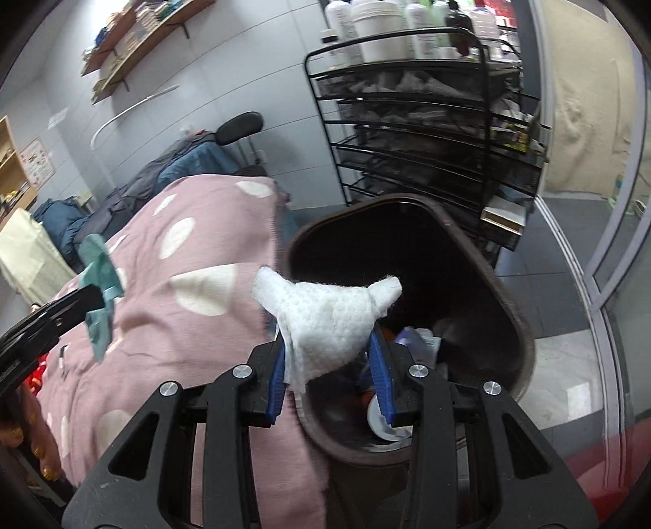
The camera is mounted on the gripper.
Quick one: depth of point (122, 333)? 8.8 inches.
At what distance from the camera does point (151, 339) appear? 6.8 inches.
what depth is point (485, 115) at 12.0 inches.
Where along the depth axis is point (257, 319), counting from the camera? 7.4 inches.
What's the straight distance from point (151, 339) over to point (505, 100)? 26.8 inches.
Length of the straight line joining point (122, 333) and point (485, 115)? 24.5 inches.
